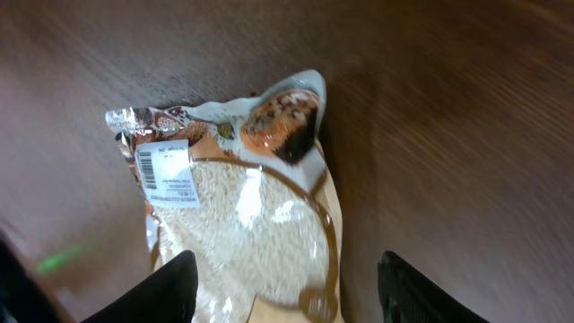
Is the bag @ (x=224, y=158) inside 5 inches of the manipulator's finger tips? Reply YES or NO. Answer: YES
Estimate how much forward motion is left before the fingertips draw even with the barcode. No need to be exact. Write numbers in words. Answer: Three inches
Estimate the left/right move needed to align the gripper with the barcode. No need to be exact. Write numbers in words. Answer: Three inches left
